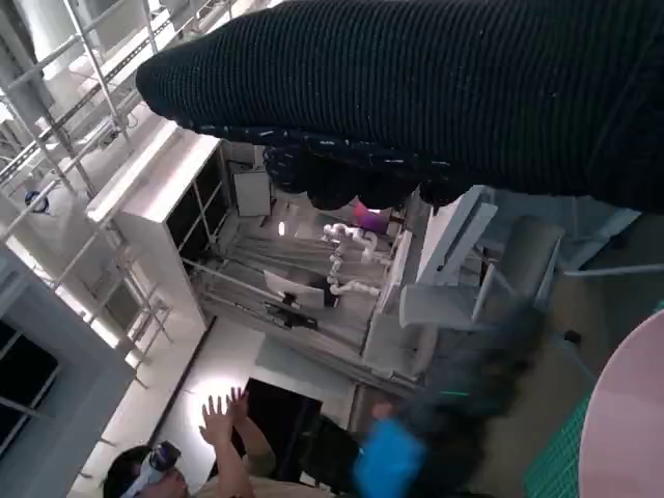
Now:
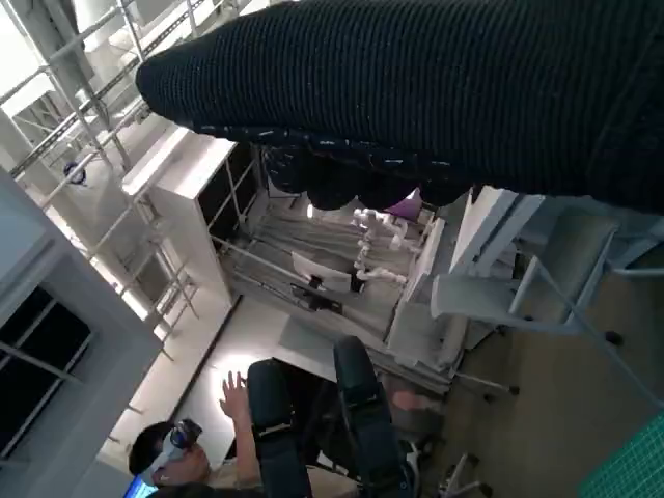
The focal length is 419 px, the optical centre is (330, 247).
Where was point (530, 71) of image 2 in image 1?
on the gripper
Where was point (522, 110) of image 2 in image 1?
on the gripper
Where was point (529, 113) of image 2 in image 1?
on the gripper
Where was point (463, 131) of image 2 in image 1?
on the gripper
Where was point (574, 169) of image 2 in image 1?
on the gripper
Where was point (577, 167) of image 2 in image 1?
on the gripper
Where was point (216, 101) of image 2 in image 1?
on the gripper
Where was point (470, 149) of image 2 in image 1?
on the gripper
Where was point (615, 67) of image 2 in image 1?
on the gripper
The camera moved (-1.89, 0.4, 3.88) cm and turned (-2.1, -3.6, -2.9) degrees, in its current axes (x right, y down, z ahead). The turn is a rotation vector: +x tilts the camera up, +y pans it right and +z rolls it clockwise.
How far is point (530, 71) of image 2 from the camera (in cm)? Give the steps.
In image 1: it moves with the camera, so can't triangulate
Estimated depth: about 6.2 cm
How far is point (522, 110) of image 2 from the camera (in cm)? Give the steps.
In image 1: it moves with the camera, so can't triangulate
Estimated depth: about 6.4 cm
